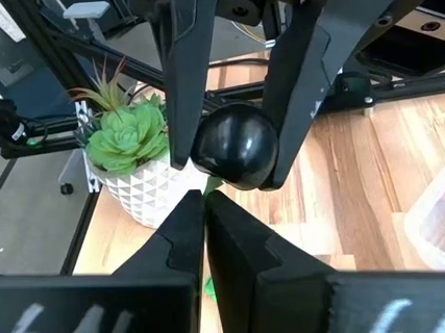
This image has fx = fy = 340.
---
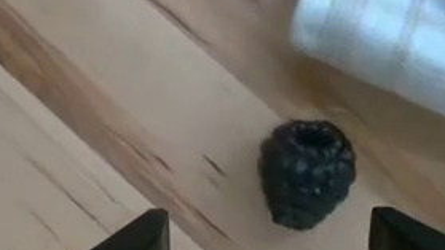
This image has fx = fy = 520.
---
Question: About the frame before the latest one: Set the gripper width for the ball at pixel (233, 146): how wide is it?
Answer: Just about 2.8 centimeters.

